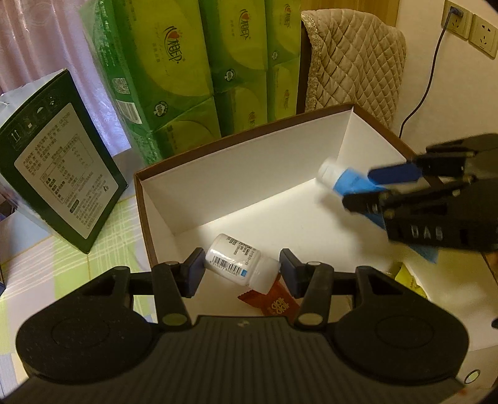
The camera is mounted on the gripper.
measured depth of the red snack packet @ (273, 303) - 7.9 in
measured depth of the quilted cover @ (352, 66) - 15.3 in
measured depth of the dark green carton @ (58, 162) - 7.4 in
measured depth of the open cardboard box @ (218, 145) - 7.8 in
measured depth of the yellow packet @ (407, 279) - 8.1 in
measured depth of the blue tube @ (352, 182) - 7.3 in
